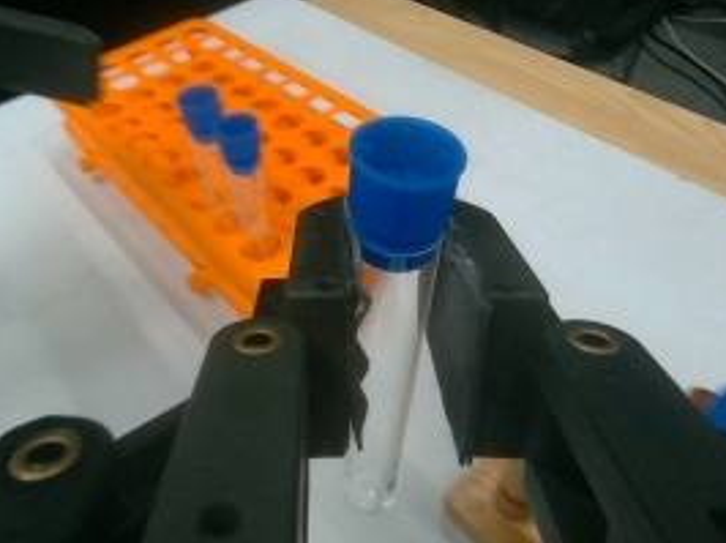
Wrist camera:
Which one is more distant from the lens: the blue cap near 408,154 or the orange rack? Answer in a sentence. Of the blue cap near 408,154 and the orange rack, the one farther from the camera is the orange rack.
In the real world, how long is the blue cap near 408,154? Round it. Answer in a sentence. In the real world, the longest dimension of the blue cap near 408,154 is about 2 centimeters.
